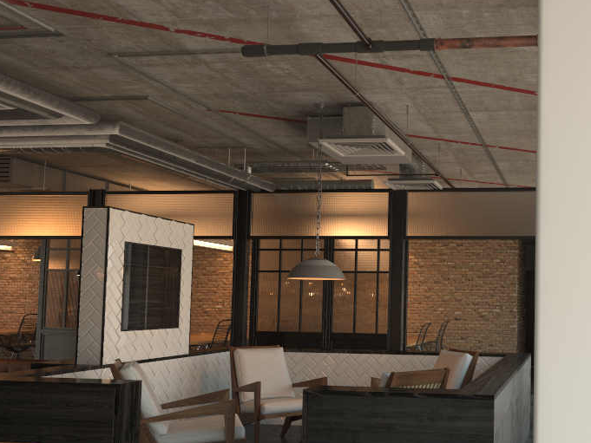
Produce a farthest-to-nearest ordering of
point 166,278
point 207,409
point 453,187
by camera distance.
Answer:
point 453,187 > point 166,278 > point 207,409

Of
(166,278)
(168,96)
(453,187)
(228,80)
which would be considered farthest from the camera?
(453,187)

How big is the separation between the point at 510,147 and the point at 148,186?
6286 millimetres

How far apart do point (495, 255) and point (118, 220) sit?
8018 mm

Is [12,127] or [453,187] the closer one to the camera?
[12,127]

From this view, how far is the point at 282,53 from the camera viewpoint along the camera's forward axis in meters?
4.25

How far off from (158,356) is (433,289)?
7144 millimetres

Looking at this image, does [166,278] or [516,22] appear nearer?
[516,22]

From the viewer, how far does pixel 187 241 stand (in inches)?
298

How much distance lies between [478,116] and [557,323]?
607cm

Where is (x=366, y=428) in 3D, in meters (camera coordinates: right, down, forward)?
(0.42, 1.23, 4.27)

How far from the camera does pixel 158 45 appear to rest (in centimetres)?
541

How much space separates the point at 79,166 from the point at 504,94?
6533 millimetres

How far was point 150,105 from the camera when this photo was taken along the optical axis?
706 cm

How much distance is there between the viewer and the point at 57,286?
11500 mm

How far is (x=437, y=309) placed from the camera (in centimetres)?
1309

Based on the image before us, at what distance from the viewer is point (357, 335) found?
32.0ft

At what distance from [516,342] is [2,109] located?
9264mm

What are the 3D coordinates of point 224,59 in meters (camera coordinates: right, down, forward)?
(-0.48, -1.17, 5.58)

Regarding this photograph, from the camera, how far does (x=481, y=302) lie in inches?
504

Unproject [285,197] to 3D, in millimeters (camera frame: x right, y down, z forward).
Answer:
(-99, -295, 9222)

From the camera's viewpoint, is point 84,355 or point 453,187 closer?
point 84,355

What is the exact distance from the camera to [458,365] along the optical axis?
657 centimetres
